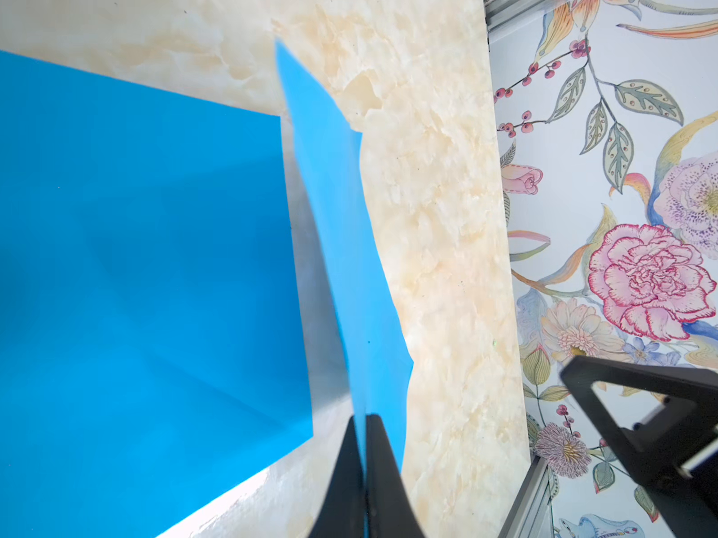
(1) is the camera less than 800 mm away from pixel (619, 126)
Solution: yep
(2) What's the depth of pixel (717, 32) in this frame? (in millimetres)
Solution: 338 mm
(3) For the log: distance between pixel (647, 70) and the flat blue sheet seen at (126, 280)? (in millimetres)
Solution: 599 mm
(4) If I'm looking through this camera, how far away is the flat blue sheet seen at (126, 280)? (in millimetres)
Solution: 133 mm
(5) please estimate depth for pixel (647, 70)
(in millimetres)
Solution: 382 mm
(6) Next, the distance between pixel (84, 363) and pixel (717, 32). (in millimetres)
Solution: 647 mm
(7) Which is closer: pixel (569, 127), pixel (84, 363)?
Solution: pixel (84, 363)
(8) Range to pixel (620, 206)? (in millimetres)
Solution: 425 mm
